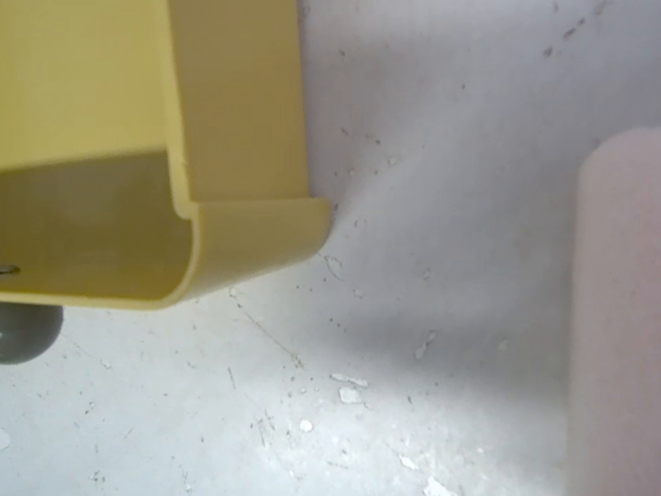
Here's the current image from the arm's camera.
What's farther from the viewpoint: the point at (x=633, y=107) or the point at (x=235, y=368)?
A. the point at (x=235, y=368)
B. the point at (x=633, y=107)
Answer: A.
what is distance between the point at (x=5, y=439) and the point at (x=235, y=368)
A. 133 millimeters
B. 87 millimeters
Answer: A.
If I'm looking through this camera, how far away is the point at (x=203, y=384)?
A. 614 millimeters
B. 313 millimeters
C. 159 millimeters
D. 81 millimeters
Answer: C.
